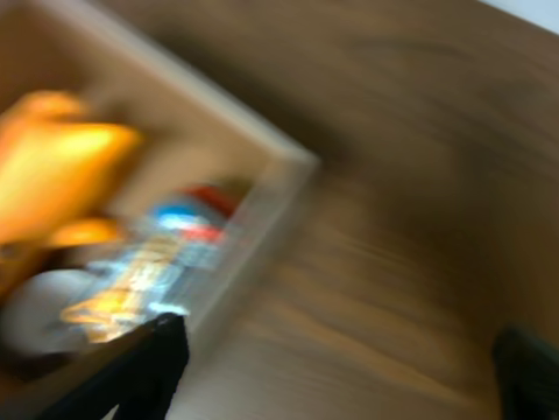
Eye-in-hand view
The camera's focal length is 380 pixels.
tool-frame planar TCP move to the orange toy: 16cm to the left; 0cm up
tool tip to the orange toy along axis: 13cm
